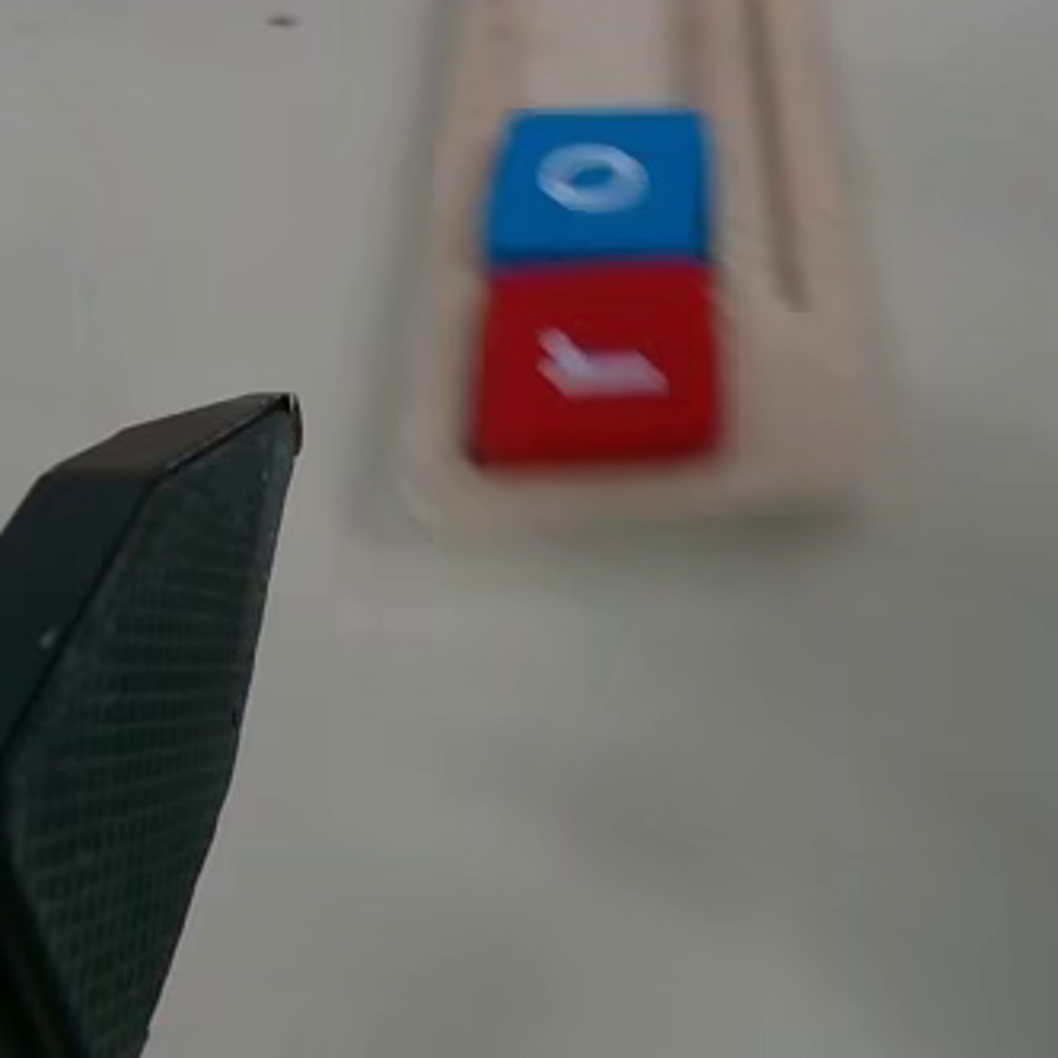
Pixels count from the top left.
Q: Tell me the width of the red tile seen at 597,348 in the real world.
A. 2cm B. 3cm
A: B.
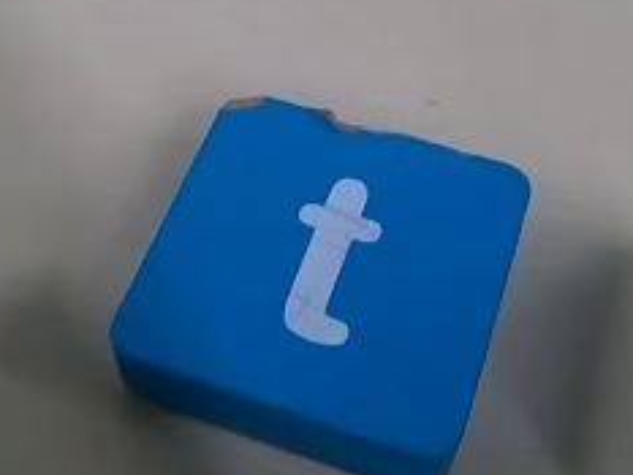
Q: Tell me the width of the blue tile in the real world.
A. 3cm B. 1cm C. 6cm D. 12cm
A: A.
